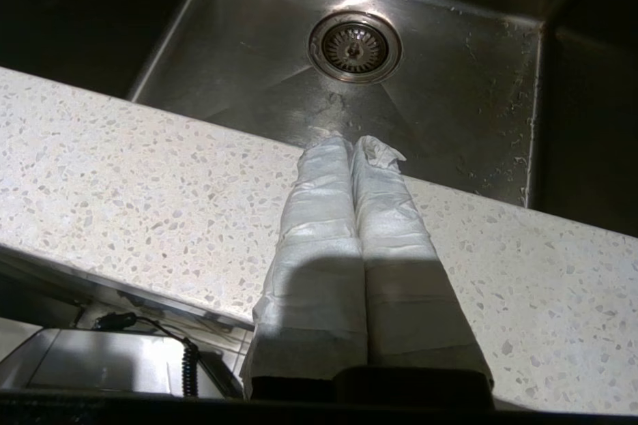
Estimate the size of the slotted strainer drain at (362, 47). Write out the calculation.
Real span ≈ 11.8 cm
Edges: (309, 47), (399, 47)
Span in pixels = 399 - 309 = 90 px
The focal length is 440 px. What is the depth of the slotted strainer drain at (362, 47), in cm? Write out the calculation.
Distance = focal length × real span / span in pixels = 440 × 11.8 / 90 = 57.7 cm
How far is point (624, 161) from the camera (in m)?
0.359
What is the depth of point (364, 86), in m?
0.547
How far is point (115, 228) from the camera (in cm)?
22.4
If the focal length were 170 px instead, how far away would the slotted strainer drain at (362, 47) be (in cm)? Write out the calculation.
Distance = focal length × real span / span in pixels = 170 × 11.8 / 90 = 22.3 cm
